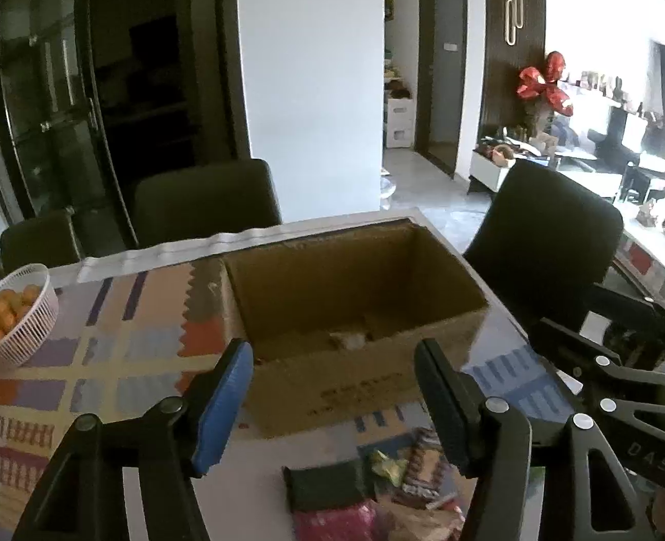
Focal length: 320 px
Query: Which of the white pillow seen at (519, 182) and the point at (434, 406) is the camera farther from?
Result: I can't see the white pillow here.
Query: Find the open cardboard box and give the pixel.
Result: (363, 325)
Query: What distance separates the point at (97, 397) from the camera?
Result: Roughly 32.8cm from the viewpoint.
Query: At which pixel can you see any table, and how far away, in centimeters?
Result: (127, 342), 41.3cm
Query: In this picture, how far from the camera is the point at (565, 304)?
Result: That's 60.0cm.
